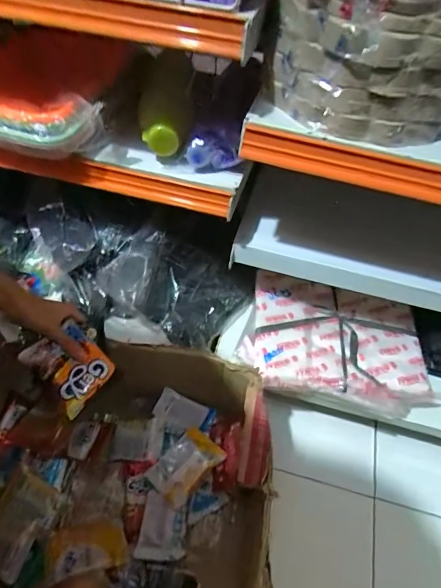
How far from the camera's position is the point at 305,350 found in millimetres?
639

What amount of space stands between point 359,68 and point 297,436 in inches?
22.73

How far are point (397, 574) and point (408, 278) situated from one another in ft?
1.48

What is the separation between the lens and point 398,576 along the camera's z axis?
592mm

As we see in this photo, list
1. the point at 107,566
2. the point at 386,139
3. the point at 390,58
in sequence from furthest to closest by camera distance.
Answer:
the point at 107,566 → the point at 386,139 → the point at 390,58

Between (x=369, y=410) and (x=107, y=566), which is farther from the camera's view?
(x=369, y=410)

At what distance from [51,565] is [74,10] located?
681 mm

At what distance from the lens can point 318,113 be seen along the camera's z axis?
41.6cm

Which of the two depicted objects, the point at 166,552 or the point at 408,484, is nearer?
the point at 166,552

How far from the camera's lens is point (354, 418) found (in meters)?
0.72

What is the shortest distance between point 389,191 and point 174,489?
0.50 m

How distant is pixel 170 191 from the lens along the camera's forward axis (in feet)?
1.79

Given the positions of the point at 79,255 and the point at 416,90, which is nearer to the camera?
the point at 416,90

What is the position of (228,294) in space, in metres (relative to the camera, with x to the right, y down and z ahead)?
(0.015, 0.001, 0.699)

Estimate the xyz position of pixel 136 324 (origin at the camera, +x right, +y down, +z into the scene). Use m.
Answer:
(-0.153, 0.055, 0.707)

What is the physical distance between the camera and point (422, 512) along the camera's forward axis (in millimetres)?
641

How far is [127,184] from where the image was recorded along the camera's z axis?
55.4 cm

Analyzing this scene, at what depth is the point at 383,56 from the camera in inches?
14.05

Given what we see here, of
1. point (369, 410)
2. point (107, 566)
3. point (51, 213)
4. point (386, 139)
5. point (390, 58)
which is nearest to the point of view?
point (390, 58)

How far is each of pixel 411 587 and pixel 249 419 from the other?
1.205ft

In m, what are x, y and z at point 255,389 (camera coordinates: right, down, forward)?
(0.050, 0.135, 0.551)

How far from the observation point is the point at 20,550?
53.5 centimetres

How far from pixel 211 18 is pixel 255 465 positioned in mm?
531
